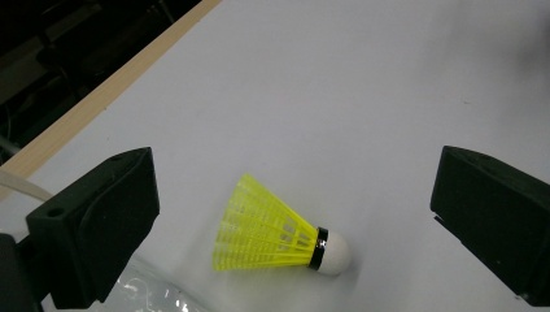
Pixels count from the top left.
In the real scene, the spot at (214, 115) and the spot at (75, 21) are separated by 133.8 centimetres, point to point.
In camera coordinates, the spot at (267, 96) has a depth of 30.3 centimetres.
From the camera's viewpoint, the farther of the spot at (139, 182) and the spot at (214, 115) is the spot at (214, 115).
The spot at (337, 163) has a depth from the camera of 23.4 centimetres.
In this image, the depth of the spot at (75, 21) is roughly 122.0 centimetres.
Between the spot at (415, 291) and the spot at (501, 172), the one closer to the camera is the spot at (501, 172).
Taking depth into account, the spot at (337, 163) and the spot at (139, 182) are 17.8 centimetres apart.
A string stretched from the spot at (415, 291) to the spot at (267, 96) would measure 21.9 centimetres.
